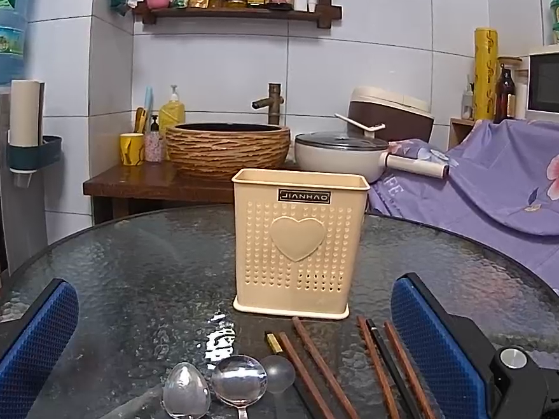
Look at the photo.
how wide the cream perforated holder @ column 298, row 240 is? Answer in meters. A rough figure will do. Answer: Something like 0.13 meters.
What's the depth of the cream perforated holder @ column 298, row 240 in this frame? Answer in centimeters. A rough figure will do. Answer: Close to 40 centimeters.
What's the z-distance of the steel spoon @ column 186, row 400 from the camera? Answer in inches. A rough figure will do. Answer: Depth: 10 inches.
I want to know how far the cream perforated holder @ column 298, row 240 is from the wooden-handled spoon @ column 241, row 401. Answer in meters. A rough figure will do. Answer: Roughly 0.18 meters in a straight line.
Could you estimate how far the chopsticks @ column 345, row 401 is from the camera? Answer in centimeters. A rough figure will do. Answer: Around 27 centimeters.
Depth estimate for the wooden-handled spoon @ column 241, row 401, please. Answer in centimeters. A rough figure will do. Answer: The wooden-handled spoon @ column 241, row 401 sits about 27 centimeters away.
